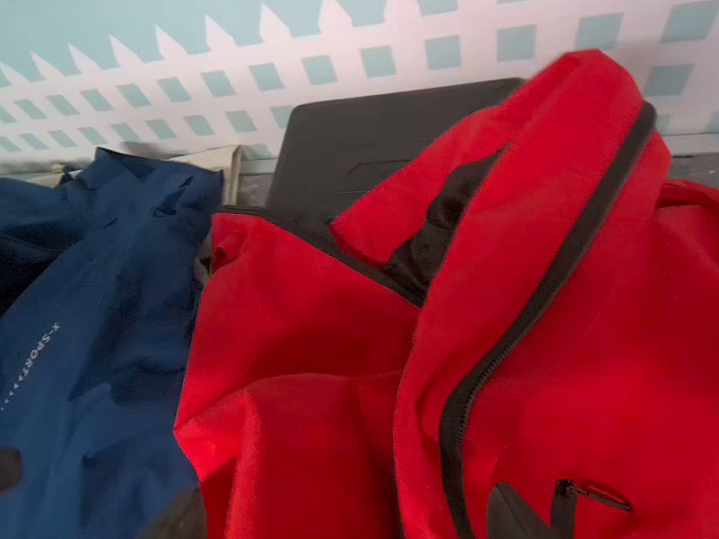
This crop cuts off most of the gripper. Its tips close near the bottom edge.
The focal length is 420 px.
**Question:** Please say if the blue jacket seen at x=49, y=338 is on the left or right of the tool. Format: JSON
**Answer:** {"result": "left"}

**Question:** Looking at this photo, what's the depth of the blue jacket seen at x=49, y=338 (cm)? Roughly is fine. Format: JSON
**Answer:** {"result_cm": 41}

